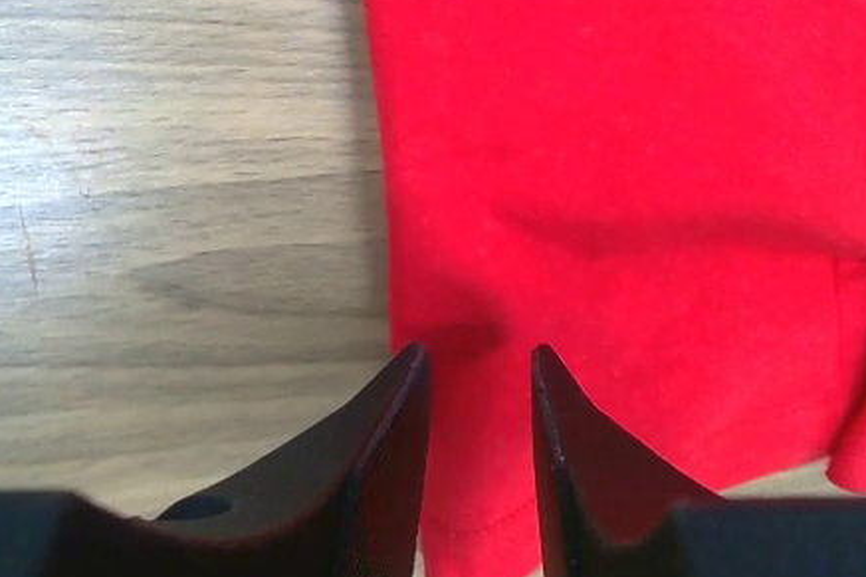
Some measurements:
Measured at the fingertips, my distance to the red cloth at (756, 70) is 81 mm.
